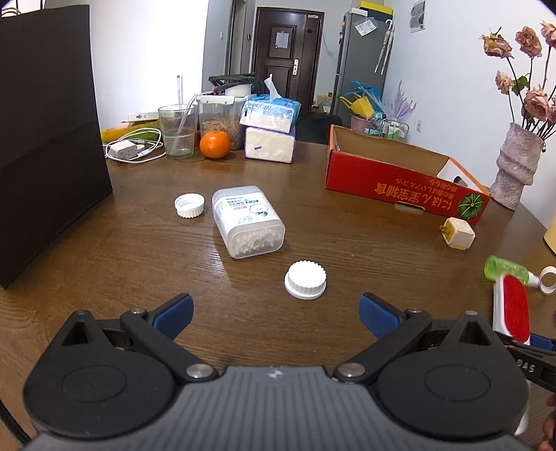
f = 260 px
**I'd like the distance from the camera to the surface at column 314, row 230.**
Roughly 332 mm.

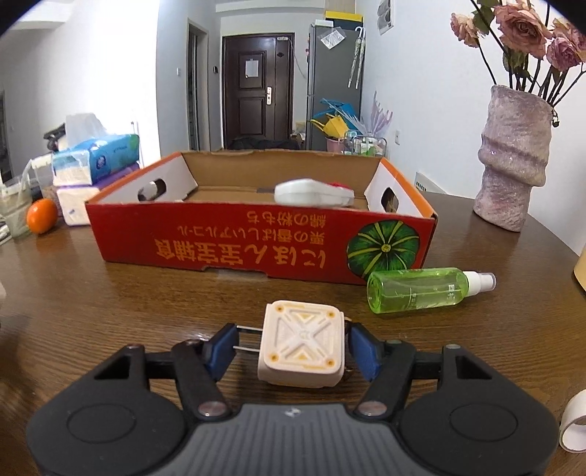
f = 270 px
**I'd like the distance from the camera to the surface at column 353, row 339.**
Roughly 122 mm.

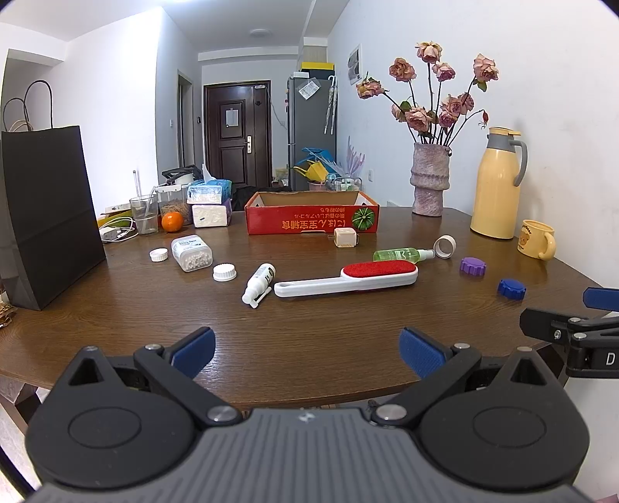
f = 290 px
**I'd like the distance from the camera to the surface at column 543, row 231.**
Roughly 518 mm.

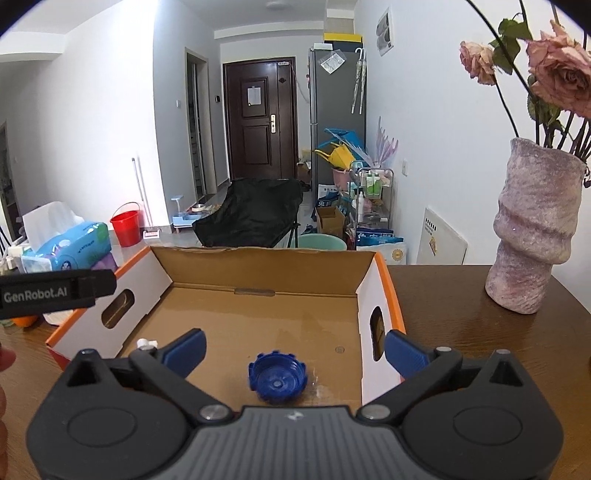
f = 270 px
**I'd like the distance from the camera to the surface at column 489, row 113.**
Roughly 614 mm.

